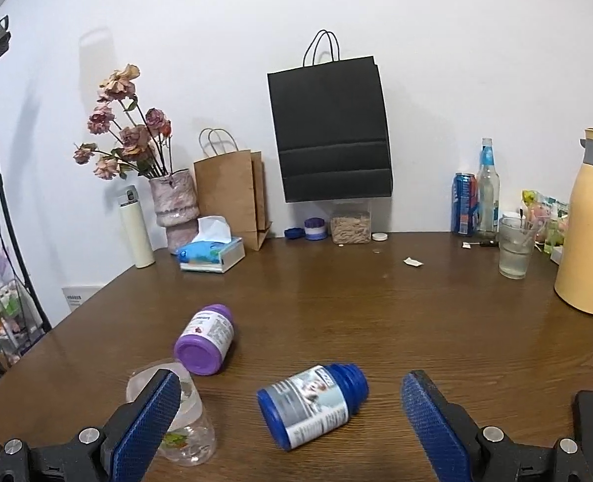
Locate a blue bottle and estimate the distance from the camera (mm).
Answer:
(312, 406), 229 mm

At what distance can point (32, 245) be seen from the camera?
113.7 centimetres

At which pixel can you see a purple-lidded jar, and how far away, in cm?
(205, 338), 33.6 cm

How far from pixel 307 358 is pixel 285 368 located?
0.032 meters

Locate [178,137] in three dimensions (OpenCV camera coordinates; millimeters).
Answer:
(-348, -321, 830)

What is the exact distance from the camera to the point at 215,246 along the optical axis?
67.7 cm

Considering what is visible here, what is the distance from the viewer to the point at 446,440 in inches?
2.55

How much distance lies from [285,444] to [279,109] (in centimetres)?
65.0

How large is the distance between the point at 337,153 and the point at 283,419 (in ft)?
1.839

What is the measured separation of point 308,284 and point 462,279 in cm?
29.6

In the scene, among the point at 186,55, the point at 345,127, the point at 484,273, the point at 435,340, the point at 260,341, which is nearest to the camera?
the point at 435,340

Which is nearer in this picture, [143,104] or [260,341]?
[260,341]

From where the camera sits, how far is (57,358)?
397mm

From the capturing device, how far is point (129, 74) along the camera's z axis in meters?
0.525

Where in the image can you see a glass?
[514, 253]

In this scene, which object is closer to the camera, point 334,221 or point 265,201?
point 334,221

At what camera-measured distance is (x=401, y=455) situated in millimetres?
211

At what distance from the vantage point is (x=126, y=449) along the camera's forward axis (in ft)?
0.187

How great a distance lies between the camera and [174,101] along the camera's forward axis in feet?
2.605

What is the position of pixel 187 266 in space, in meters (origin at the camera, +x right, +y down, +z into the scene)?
(-0.262, 0.056, 0.696)
